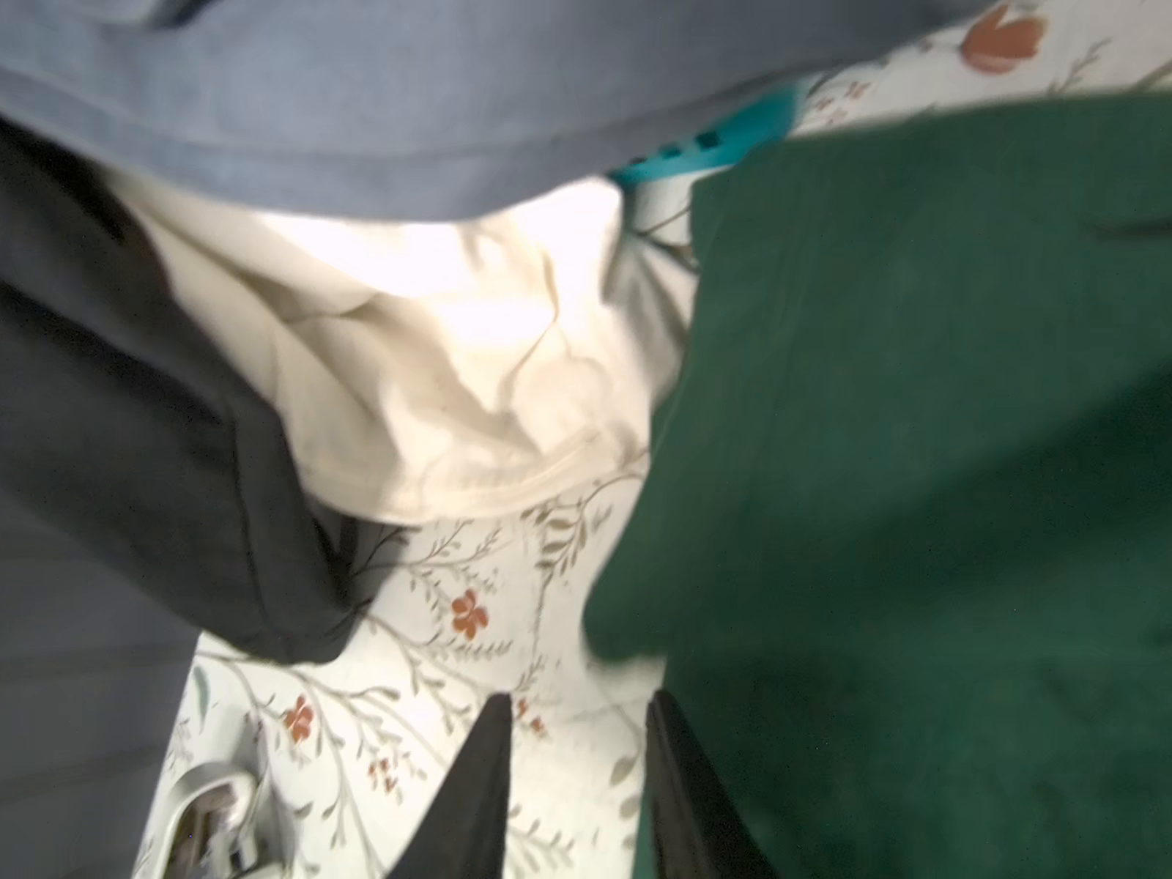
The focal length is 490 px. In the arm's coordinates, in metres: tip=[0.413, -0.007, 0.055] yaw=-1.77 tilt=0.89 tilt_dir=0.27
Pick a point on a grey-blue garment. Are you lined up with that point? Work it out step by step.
Grey-blue garment: pixel (351, 108)
Spot straight below the gripper: (639, 696)
Offset right in the image: about 0.001 m
Offset up in the image: about 0.080 m
Image right, in the arm's axes = (cos(yaw), sin(yaw)) = (cos(-1.77), sin(-1.77)) = (-0.198, -0.980)
Image up, in the arm's axes = (-sin(yaw), cos(yaw)) = (0.980, -0.198)
Move = offset right * image right + offset up * image up = 0.001 * (-0.198, -0.980) + 0.080 * (0.980, -0.198) = (0.078, -0.017) m
Target = tip + move = (0.413, -0.007) + (0.078, -0.017) = (0.491, -0.024) m
Distance to move = sqrt(0.078^2 + (-0.017)^2) = 0.080 m
Lined up (within 0.02 m)? 0.080 >= 0.02, so no
